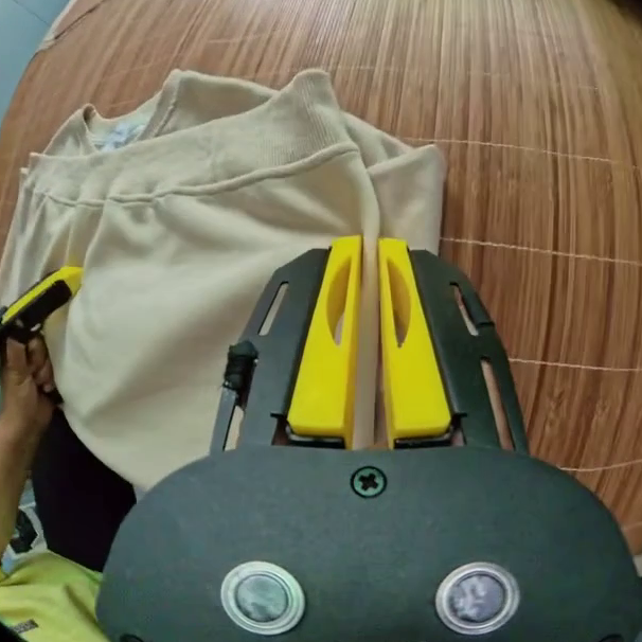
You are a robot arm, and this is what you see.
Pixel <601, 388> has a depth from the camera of 5.5 inches.
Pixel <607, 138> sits 4.6 inches from the camera.
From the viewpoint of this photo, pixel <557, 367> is 6.0 inches away.
